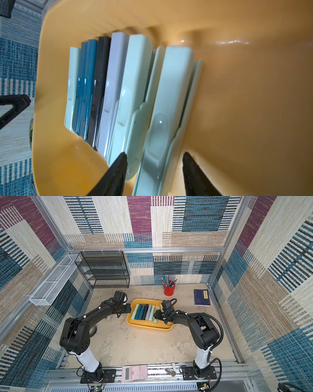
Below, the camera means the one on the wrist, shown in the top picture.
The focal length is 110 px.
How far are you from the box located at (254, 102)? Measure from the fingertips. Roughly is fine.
That's about 9 centimeters.
